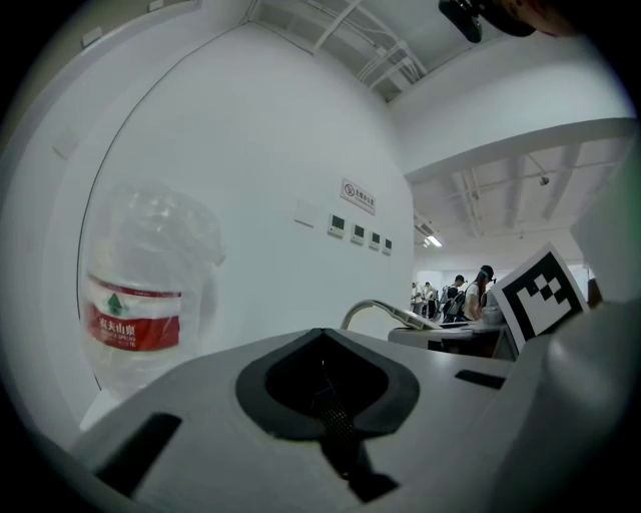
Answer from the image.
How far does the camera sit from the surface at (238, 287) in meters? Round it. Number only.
0.43
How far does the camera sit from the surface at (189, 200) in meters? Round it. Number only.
0.20
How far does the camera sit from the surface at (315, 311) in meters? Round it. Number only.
0.58
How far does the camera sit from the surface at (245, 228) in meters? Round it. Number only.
0.45
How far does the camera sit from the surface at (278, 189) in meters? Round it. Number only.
0.52
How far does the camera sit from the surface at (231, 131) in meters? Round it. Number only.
0.42
